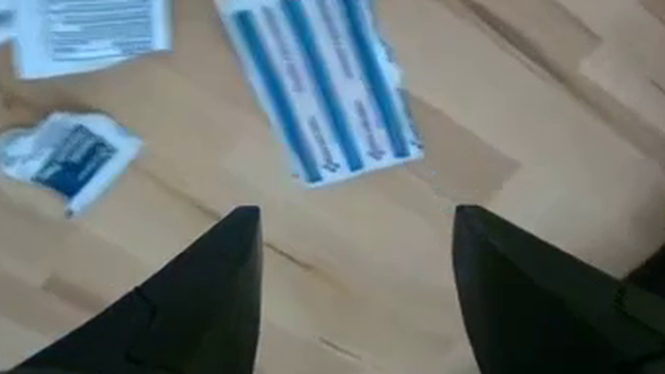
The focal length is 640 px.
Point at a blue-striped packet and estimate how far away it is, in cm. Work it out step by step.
Location: (319, 71)
Edges: (258, 97), (388, 55)
Size in the image = √((388 - 258)² + (97 - 55)²) = 137 px
Physical size ≈ 5.2 cm
Distance = focal length · physical size / size in the image = 640 · 5.2 / 137 = 24.3 cm
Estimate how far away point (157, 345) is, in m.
0.062
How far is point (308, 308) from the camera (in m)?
0.302
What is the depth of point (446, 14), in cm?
23.3
